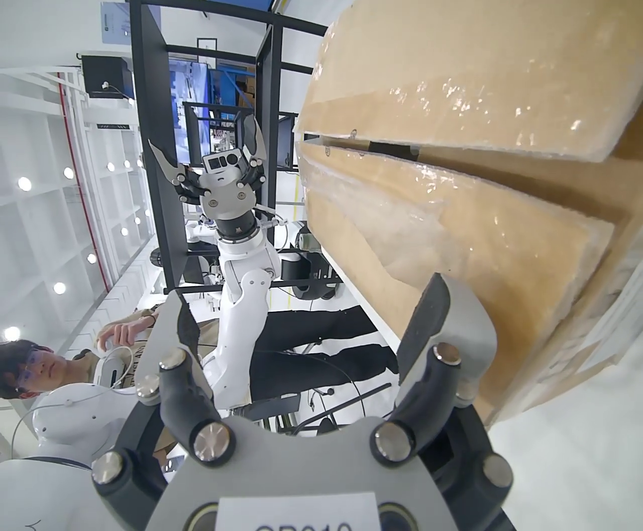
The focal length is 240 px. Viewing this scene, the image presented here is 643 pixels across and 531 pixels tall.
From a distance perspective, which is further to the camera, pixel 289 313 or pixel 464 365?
pixel 289 313

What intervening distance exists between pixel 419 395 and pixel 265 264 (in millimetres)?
370

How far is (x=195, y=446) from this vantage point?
55mm

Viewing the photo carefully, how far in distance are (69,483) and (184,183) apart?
40.0cm

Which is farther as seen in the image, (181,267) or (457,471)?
(181,267)

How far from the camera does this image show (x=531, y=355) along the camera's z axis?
0.081m

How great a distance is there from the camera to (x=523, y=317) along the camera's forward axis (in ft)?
0.263

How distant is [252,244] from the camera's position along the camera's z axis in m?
0.383

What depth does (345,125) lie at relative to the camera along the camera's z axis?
7.18 inches

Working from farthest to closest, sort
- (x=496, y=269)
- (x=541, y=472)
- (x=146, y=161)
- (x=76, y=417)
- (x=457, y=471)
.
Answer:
(x=146, y=161) > (x=76, y=417) > (x=541, y=472) > (x=496, y=269) > (x=457, y=471)

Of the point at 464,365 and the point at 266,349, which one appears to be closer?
the point at 464,365

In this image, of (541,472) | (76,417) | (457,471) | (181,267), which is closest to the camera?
(457,471)

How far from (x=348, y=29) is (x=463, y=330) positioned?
0.843 ft

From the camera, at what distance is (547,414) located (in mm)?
218

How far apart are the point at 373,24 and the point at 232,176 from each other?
0.228 metres

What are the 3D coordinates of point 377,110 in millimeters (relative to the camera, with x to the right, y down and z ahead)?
(40, -99, 147)

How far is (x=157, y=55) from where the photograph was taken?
0.622m

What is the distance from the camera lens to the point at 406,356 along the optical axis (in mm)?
85

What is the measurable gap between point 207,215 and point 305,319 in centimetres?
74.0

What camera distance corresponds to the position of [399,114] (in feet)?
0.425

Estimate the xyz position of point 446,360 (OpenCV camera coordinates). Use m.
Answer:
(0.039, 0.028, 0.070)

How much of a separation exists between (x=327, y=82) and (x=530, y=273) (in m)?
0.241

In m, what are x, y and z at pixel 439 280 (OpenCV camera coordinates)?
(0.049, 0.005, 0.092)
